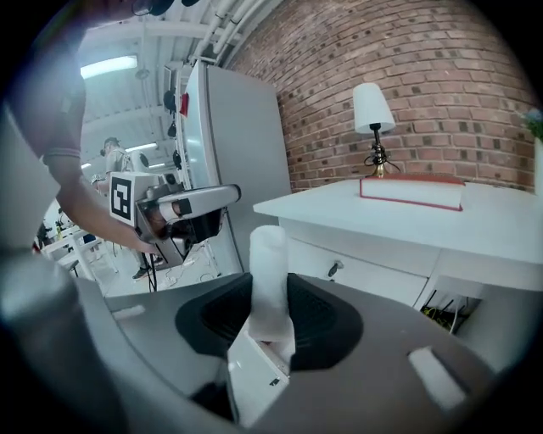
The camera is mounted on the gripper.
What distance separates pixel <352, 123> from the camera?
Looks like 50.5cm.
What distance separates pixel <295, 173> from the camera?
Looks like 90.8cm.
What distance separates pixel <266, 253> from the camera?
Looks like 10.9cm.
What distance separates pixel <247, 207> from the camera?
Looks like 67.8cm.
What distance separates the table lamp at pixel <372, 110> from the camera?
Looks like 29.3cm.
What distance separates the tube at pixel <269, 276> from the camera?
Looks like 10.4cm.
